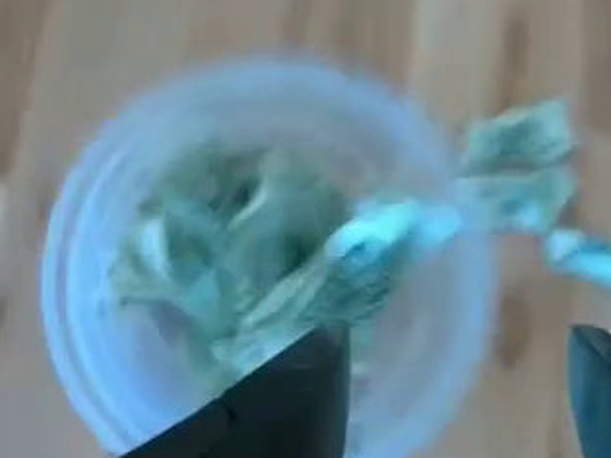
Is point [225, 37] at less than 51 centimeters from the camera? yes
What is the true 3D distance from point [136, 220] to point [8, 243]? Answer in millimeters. approx 74 millimeters
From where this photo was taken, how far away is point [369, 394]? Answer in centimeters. About 16.6 centimeters.
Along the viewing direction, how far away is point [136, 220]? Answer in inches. Around 6.2 inches.
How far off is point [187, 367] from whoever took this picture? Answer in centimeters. Estimated at 16.3 centimeters.
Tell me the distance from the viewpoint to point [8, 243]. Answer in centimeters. The camera is 21.2 centimeters from point [8, 243].
